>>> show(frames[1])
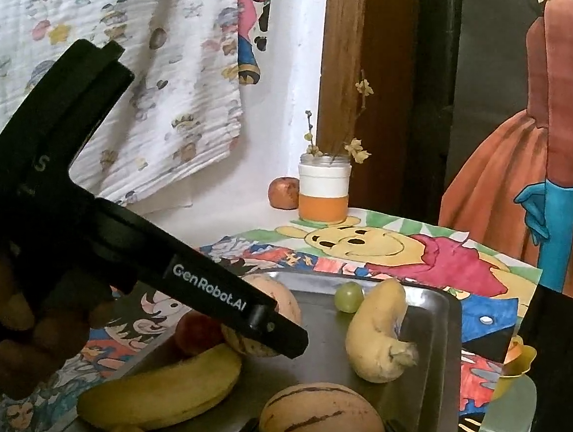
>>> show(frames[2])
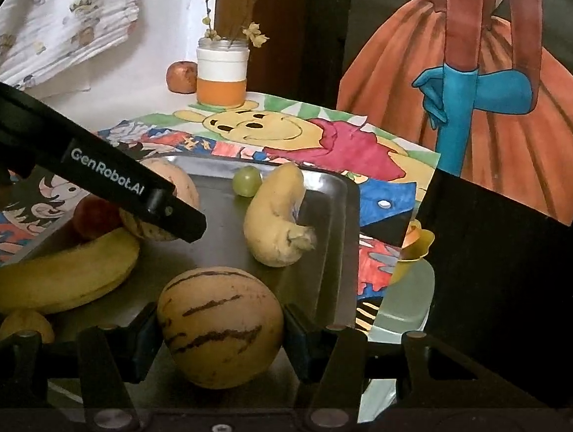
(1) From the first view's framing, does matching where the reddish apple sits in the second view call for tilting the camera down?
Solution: Yes
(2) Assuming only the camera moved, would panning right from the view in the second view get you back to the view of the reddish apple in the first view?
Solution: No
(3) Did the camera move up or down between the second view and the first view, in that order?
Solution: Up
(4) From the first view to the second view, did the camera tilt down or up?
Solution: Down
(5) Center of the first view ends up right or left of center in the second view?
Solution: Left
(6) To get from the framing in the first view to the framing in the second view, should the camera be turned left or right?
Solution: Right
